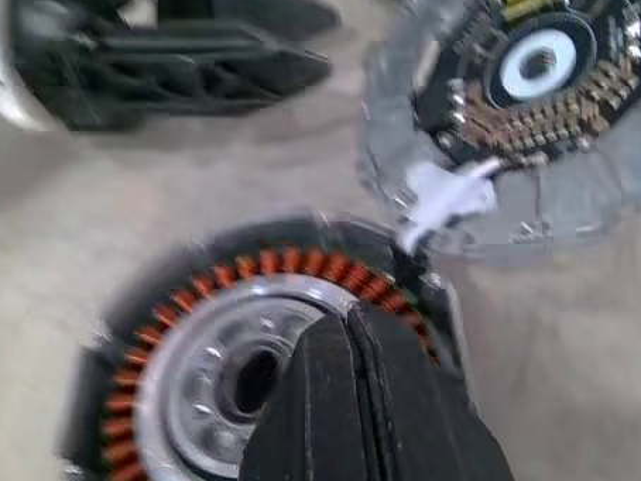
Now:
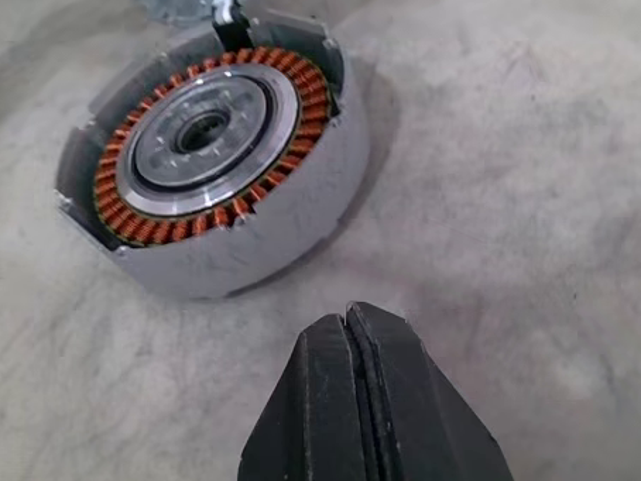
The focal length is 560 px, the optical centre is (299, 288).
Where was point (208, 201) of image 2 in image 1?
out of view
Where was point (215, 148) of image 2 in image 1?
out of view
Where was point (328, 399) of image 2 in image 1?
on the gripper
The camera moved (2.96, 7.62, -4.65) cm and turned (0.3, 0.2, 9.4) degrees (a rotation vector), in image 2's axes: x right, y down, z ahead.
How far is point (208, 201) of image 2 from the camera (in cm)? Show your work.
In image 1: out of view, so can't triangulate
Depth by eye ≈ 14.0 cm
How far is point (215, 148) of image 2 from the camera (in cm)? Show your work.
In image 1: out of view, so can't triangulate
Depth by eye ≈ 14.9 cm
